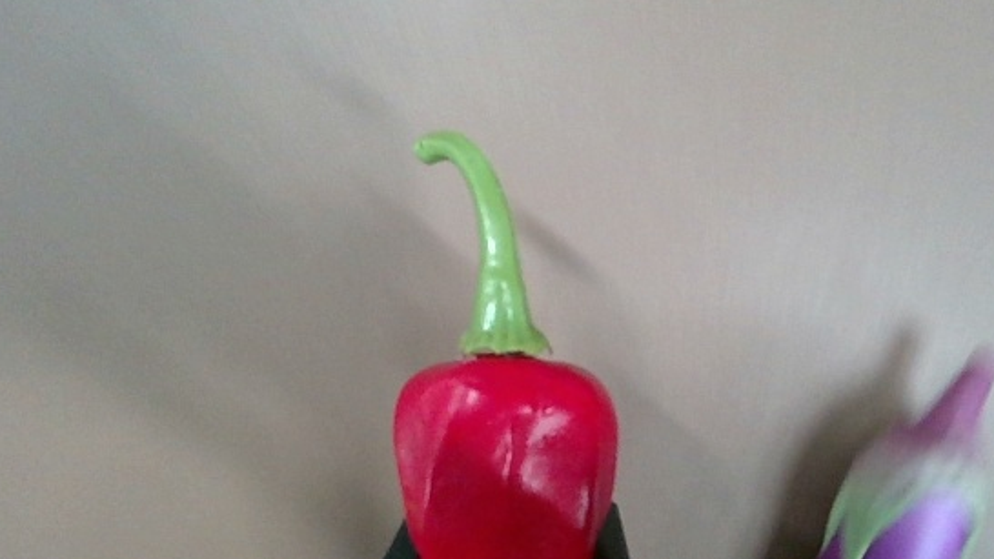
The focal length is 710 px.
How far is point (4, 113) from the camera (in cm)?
20.5
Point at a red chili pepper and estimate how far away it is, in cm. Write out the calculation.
Pixel: (507, 432)
Opposite edges: (395, 432), (616, 432)
Span in pixels = 616 − 395 = 221 px
Real span ≈ 3.9 cm
Depth = focal length × real span / span in pixels = 710 × 3.9 / 221 = 12.5 cm
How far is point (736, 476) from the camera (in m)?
0.23
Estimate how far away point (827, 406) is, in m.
0.23
